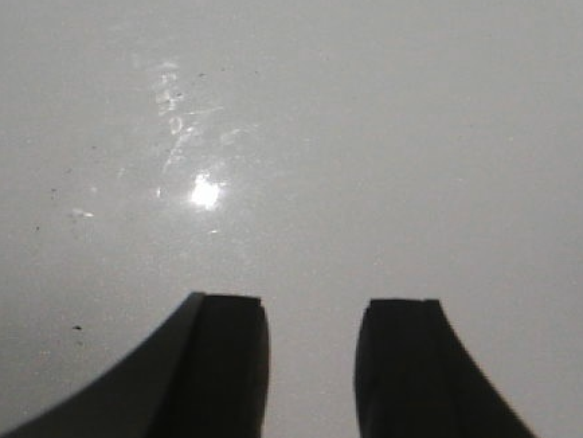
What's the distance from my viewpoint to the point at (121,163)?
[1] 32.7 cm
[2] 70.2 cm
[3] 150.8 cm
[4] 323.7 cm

[1] 32.7 cm

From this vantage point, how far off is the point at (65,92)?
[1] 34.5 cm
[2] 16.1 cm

[1] 34.5 cm

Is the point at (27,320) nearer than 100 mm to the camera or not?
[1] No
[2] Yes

[1] No

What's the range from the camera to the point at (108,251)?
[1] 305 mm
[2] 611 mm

[1] 305 mm

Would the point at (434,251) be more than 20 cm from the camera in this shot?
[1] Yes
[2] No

[1] Yes

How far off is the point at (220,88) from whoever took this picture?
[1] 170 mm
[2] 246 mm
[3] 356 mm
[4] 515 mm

[3] 356 mm

